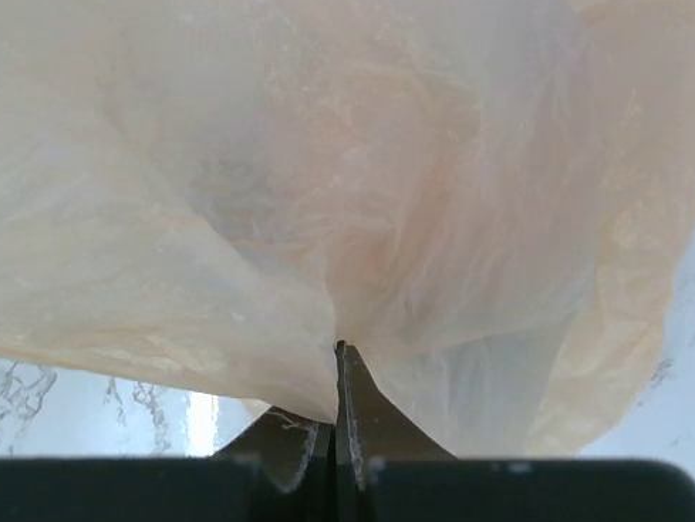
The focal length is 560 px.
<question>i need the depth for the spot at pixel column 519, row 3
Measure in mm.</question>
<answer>251 mm</answer>
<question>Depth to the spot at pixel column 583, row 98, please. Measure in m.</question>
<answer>0.258 m</answer>
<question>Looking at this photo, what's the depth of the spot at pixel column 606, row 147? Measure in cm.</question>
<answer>25.9 cm</answer>
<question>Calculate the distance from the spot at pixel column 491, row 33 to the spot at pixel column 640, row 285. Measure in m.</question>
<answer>0.138 m</answer>
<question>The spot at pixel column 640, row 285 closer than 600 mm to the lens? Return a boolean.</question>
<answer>true</answer>
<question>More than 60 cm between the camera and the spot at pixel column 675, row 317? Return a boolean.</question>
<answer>false</answer>
